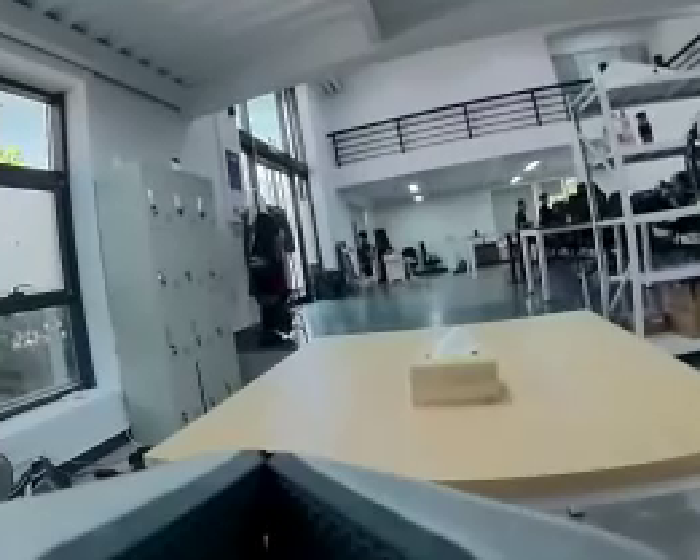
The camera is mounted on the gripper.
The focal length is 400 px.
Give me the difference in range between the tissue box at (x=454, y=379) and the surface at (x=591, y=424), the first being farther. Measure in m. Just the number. 0.14
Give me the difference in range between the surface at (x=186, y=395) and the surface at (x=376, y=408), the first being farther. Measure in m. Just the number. 1.58
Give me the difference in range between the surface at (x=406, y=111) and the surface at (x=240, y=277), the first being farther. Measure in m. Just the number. 0.90
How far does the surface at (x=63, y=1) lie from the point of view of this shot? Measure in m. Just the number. 1.66
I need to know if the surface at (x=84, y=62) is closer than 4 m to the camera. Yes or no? Yes
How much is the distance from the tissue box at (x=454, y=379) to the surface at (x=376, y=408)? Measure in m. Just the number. 0.17
